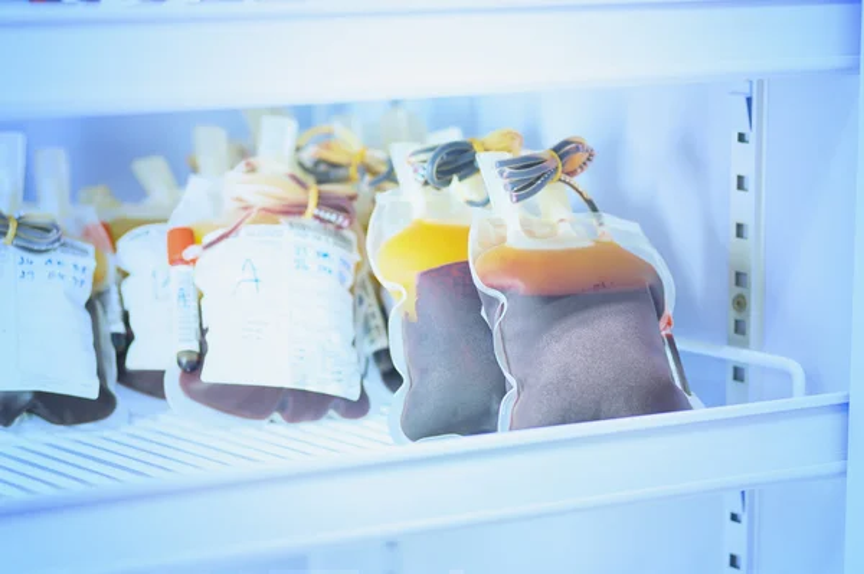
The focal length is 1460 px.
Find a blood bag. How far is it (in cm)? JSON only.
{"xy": [435, 301], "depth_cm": 92.8}
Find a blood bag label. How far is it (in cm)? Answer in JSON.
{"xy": [281, 308], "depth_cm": 93.6}
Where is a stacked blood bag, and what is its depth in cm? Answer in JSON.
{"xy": [267, 289], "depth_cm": 93.6}
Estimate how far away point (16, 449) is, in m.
0.92
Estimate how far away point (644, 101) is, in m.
1.03
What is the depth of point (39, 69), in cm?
68.3
